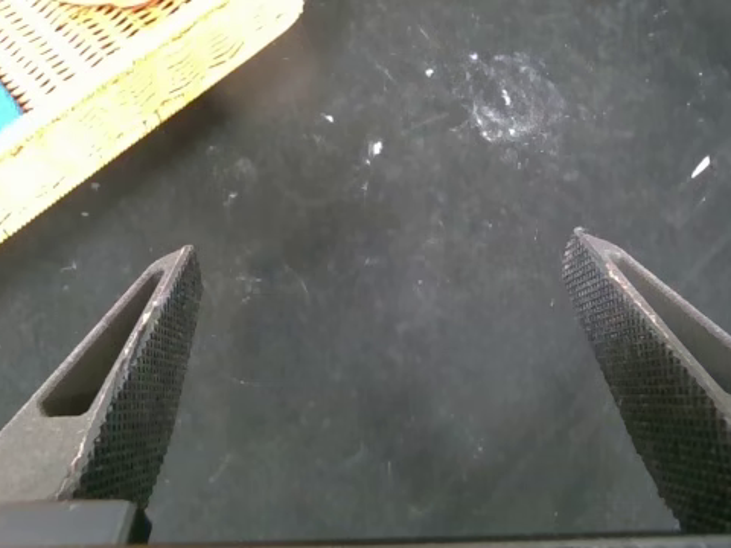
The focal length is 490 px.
[request] How far apart are point (427, 312) and point (47, 29) in real space, point to point? Answer in centimeters.
[reply] About 28.1 cm
[request] Given point (165, 492) and point (629, 522), return the one closer to the camera.
[reply] Point (165, 492)
[request] What's the distance between point (654, 364) and point (629, 522)? Answer in centimeters.
[reply] About 25.9 cm
